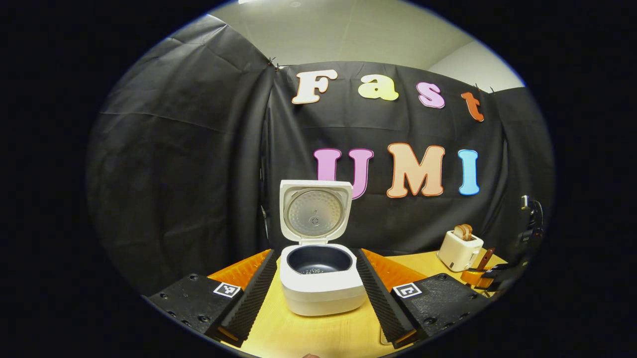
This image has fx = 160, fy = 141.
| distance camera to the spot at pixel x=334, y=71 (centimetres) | 76 |
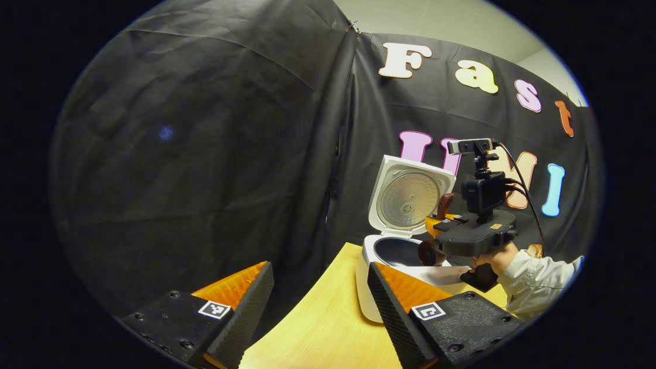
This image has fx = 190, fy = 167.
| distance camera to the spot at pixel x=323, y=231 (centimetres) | 91 |
